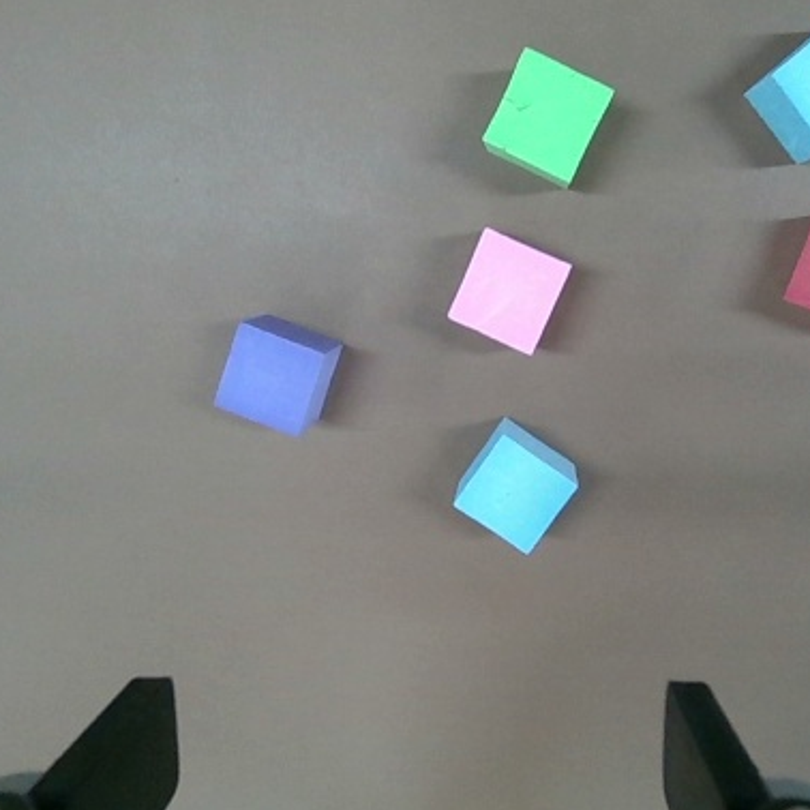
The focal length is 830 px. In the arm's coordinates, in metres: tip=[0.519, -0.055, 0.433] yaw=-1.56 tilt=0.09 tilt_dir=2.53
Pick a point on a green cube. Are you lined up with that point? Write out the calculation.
Green cube: at (547, 116)
Going straight down, the gripper lands at: (488, 405)
Offset right in the image ≈ 0.042 m
Offset up in the image ≈ 0.186 m
Image right, in the arm's axes = (cos(yaw), sin(yaw)) = (cos(-1.56), sin(-1.56)) = (0.011, -1.000)
Image up, in the arm's axes = (-sin(yaw), cos(yaw)) = (1.000, 0.011)
Move = offset right * image right + offset up * image up = 0.042 * (0.011, -1.000) + 0.186 * (1.000, 0.011) = (0.186, -0.040) m
Target = tip + move = (0.519, -0.055) + (0.186, -0.040) = (0.705, -0.095) m
Length of the move = sqrt(0.186^2 + (-0.040)^2) = 0.190 m
Lined up (within 0.02 m)? 0.190 >= 0.02, so no
